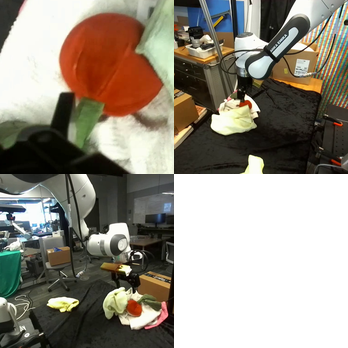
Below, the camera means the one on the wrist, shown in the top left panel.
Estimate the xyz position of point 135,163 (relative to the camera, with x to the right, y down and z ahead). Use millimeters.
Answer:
(42, 66, 296)

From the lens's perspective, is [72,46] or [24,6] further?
[24,6]

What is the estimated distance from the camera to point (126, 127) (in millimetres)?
284

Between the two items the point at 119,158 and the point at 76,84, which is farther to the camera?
the point at 119,158

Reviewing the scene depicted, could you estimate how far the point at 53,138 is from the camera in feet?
0.386

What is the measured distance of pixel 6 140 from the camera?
25.7cm

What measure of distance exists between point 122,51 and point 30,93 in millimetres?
107

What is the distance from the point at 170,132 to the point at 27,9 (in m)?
0.160

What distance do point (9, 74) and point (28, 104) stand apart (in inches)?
1.23

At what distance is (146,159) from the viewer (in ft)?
0.964

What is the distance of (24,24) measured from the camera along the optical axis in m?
0.290

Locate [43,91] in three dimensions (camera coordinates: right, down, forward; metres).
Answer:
(-0.038, 0.004, 0.303)

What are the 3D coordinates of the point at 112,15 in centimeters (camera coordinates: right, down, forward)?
(2.0, -5.5, 25.5)

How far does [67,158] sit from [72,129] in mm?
41

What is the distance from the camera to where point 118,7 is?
0.929ft

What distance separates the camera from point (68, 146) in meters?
0.113

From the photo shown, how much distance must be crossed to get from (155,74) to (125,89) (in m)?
0.025

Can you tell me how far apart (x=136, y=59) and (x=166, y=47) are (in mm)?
22

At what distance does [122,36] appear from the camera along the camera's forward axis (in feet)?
0.777

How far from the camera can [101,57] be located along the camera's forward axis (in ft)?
0.777
